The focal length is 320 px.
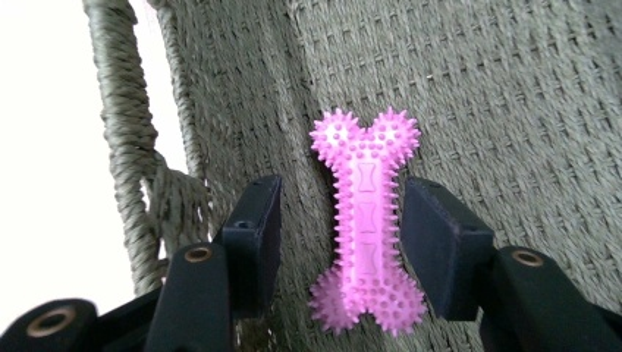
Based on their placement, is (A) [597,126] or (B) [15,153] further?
(B) [15,153]

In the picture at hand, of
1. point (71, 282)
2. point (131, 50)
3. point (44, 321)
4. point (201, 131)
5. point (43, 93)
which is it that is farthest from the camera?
point (43, 93)

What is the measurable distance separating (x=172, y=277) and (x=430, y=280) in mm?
63

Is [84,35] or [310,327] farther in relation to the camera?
[84,35]

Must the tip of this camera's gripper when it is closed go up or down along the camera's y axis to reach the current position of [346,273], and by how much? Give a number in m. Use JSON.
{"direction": "down", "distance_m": 0.043}

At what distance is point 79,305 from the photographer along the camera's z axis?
5.5cm

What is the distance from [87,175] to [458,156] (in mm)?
247

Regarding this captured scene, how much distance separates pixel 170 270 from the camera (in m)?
0.061

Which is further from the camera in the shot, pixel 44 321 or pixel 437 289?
pixel 437 289

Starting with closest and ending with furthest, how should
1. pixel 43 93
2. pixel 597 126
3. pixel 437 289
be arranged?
pixel 437 289
pixel 597 126
pixel 43 93

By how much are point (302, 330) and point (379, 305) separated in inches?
2.26

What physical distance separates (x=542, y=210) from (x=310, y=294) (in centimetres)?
14.1

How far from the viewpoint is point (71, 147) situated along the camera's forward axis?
0.227m

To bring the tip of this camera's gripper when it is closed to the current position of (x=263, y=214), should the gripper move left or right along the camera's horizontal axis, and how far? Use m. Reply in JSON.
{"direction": "left", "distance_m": 0.020}

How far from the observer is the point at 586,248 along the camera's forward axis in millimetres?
174

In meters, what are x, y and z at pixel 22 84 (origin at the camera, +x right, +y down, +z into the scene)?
(-0.216, -0.069, 0.238)

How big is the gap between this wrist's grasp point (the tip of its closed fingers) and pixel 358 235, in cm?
5.7

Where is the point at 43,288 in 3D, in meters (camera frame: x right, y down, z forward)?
(-0.183, 0.077, 0.217)

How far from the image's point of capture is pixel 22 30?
0.243 meters

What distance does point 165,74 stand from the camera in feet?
0.734

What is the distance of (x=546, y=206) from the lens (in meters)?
0.179

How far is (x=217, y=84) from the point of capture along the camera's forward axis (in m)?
0.205

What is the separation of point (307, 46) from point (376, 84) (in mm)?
52

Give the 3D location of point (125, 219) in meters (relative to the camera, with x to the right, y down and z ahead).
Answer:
(-0.049, 0.011, 0.084)

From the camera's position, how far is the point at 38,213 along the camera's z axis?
0.734 feet

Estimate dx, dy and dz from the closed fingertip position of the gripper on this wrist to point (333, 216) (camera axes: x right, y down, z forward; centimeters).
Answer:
(0.5, 1.8, 8.0)

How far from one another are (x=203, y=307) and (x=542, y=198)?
0.644 ft
